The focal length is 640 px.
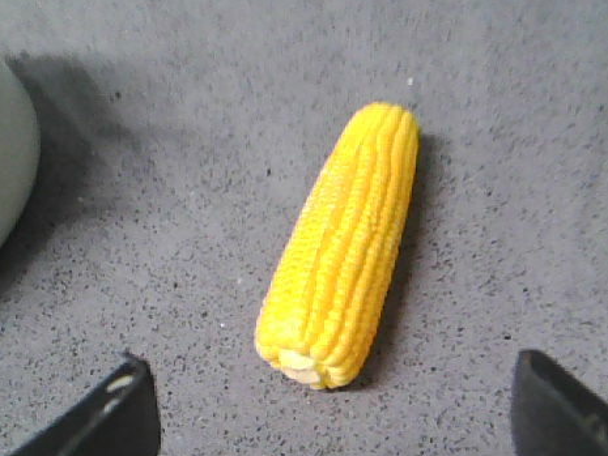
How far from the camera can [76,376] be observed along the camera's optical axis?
32.8 centimetres

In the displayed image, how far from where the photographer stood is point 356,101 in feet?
1.325

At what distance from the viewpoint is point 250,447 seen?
28.7 centimetres

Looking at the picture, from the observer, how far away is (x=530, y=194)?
333 millimetres

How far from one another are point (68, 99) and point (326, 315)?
0.300m

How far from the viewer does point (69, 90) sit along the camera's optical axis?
47.6 centimetres

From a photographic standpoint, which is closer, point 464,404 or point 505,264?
point 464,404

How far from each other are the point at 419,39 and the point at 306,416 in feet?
0.861

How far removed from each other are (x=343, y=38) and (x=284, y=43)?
0.043m

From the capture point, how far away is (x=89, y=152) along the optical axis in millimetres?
430

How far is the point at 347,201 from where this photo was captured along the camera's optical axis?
0.971 feet

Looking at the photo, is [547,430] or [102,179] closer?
[547,430]

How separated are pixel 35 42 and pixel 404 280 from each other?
37.8cm

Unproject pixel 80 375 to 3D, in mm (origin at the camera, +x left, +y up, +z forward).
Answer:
(112, -74, 328)

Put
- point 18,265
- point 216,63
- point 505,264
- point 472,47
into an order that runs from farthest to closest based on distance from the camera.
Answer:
point 216,63, point 472,47, point 18,265, point 505,264

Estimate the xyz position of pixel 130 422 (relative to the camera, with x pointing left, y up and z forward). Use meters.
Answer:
(0.028, -0.031, 0.105)

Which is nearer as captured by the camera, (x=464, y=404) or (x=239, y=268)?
(x=464, y=404)

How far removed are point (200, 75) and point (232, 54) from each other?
28mm

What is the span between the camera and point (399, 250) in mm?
330

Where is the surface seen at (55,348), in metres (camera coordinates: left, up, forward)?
(0.129, -0.063, 0.341)

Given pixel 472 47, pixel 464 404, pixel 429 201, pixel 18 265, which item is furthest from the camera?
pixel 472 47

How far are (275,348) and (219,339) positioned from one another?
5.9 centimetres

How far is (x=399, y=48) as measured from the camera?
0.425m
